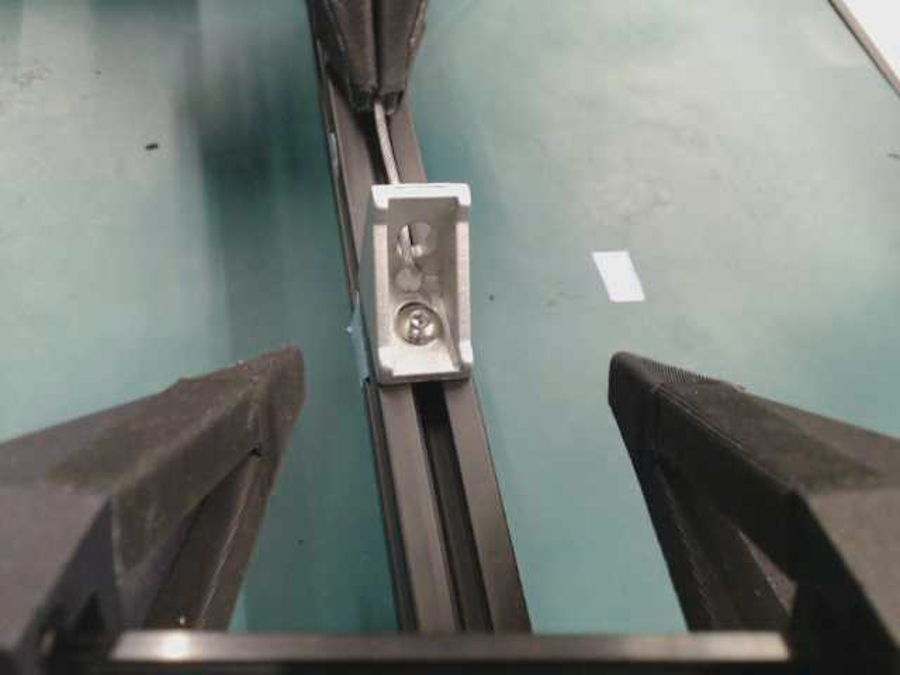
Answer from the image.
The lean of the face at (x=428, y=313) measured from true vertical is 85°.
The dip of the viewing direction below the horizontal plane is 53°.
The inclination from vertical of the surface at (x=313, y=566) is 90°.
